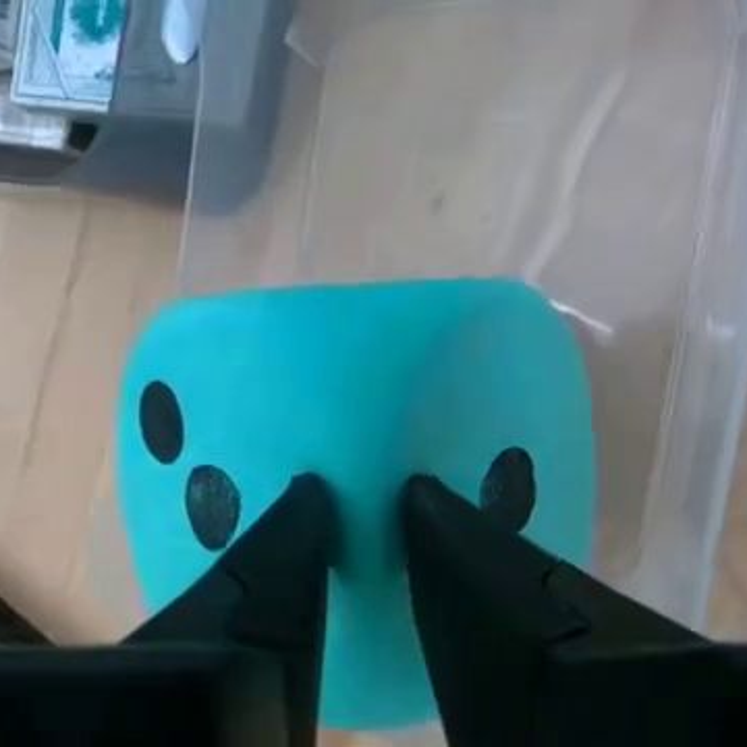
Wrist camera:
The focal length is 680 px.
The cyan cube @ 353,457 lies roughly 0.014 m from the fingertips.
